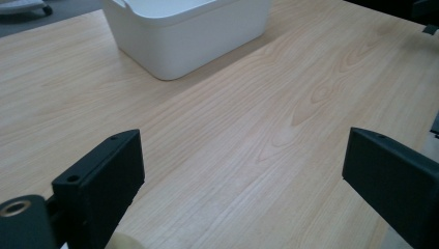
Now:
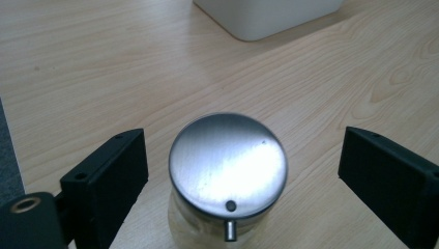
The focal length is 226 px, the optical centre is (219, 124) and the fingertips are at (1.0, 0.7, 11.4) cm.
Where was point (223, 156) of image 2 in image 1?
out of view
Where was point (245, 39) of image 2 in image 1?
[166, 79]
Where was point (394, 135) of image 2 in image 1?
[313, 157]
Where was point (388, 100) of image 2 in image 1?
[309, 120]
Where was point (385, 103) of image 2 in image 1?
[306, 124]
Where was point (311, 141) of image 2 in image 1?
[228, 181]
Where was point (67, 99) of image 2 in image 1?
out of view
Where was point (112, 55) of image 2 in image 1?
[21, 118]
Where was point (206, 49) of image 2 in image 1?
[126, 95]
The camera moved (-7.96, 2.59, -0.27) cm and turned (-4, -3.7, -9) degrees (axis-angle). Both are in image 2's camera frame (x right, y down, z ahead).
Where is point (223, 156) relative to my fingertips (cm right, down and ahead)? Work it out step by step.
In image 1: out of view, so can't triangulate
Depth by eye ≈ 10.4 cm
Right of the camera = (x - centre x) * depth / focal length = (223 - 219) * 10.4 / 226 = 0.2 cm
Down from the camera = (y - centre y) * depth / focal length = (156 - 124) * 10.4 / 226 = 1.5 cm
Offset = (right, down, depth) - fingertips = (0.2, 1.5, 10.4) - (1.0, 0.7, 11.4) = (-0.8, 0.8, -1.0) cm
Between the fingers? yes
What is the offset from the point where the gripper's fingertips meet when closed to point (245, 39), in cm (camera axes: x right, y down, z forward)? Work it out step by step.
In image 1: (166, 79)
Lens distortion: small
With the camera's turn undone = (166, 79) rotated by (4, 3.7, 9) degrees = (189, 56)
Shift in x = 189 - 245 = -56 px
Pixels from centre = 189 - 219 = -30 px
Depth = (focal length * move right - pixels from centre * move ahead) / shift = (226 * (-7.96) - (-30) * (-0.27)) / (-56) = (-1798.96 - 8.1) / (-56) = -1807.06 / (-56) = 32.3 cm
Right of the camera = (x - centre x) * depth / focal length = (245 - 219) * 32.3 / 226 = 3.7 cm
Down from the camera = (y - centre y) * depth / focal length = (39 - 124) * 32.3 / 226 = -12.1 cm
Offset = (right, down, depth) - fingertips = (3.7, -12.1, 32.3) - (1.0, 0.7, 11.4) = (2.7, -12.8, 20.9) cm
Between the fingers? no
